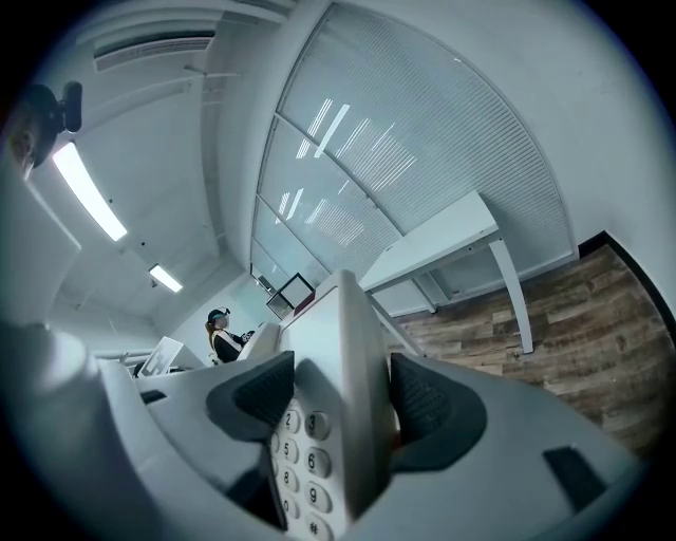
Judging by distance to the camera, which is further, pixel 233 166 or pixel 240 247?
pixel 240 247

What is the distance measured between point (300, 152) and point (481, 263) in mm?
1729

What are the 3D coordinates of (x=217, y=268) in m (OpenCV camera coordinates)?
(-3.738, -0.074, 4.168)

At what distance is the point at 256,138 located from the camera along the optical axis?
1381 millimetres

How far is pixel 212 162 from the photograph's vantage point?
200.5 centimetres

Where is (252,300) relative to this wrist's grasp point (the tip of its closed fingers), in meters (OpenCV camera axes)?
(-2.497, 0.793, 4.133)

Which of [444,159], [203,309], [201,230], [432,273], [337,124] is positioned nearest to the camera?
[444,159]

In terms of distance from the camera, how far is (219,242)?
3885 millimetres

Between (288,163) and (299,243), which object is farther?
(299,243)

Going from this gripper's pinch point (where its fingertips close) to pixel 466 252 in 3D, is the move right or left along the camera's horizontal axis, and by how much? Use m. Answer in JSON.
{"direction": "right", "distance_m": 0.450}

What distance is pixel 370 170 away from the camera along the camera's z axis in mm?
1035

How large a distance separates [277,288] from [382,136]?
3605 mm

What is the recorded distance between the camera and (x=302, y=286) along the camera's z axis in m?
2.19

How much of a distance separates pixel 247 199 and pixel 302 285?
160.1cm

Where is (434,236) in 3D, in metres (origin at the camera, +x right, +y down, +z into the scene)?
(0.450, -0.167, 0.684)

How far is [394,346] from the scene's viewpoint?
136.7 centimetres

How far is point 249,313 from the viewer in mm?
4099

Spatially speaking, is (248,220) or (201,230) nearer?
(248,220)

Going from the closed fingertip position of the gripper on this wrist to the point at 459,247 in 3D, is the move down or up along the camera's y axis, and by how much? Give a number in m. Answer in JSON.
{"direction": "up", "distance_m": 0.133}

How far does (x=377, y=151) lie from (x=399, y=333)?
4.045 ft

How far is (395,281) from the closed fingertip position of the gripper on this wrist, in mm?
670

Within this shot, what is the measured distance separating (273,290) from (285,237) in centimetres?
230.4

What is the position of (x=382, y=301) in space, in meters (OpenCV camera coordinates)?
(0.496, 0.350, 1.783)

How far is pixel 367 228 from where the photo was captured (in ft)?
4.39

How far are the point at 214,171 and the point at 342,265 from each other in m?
2.94

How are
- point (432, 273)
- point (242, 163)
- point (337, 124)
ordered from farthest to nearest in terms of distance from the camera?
point (242, 163) → point (432, 273) → point (337, 124)

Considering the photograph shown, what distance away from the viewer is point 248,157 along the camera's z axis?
1625mm
